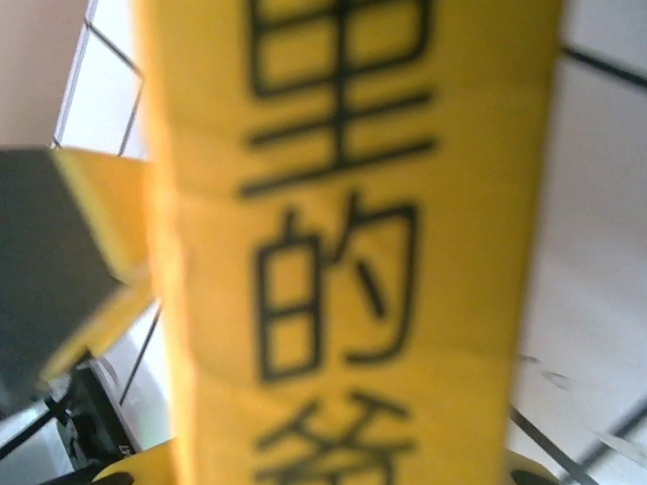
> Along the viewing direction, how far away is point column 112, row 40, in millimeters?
Close to 314 mm.
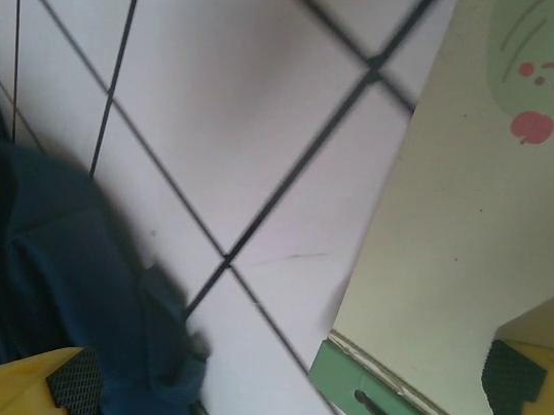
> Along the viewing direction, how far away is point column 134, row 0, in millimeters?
Close to 163 mm.
